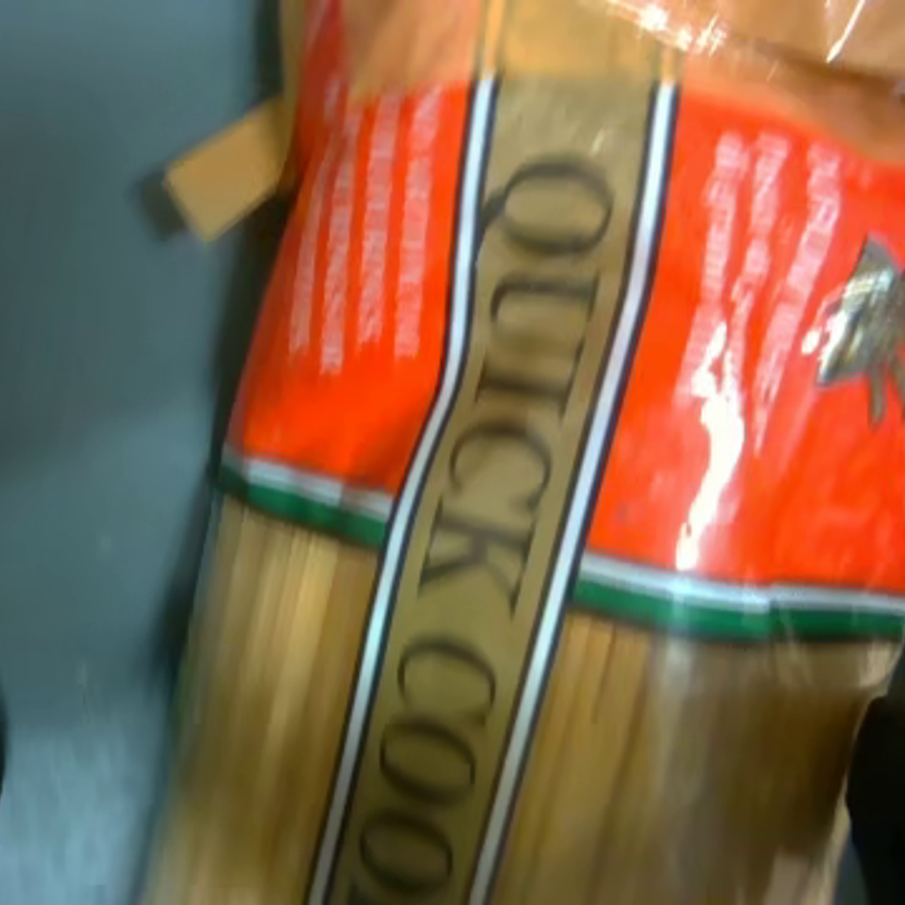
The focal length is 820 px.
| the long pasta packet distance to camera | 68 millimetres |
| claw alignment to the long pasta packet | 22 millimetres to the right, 57 millimetres up |
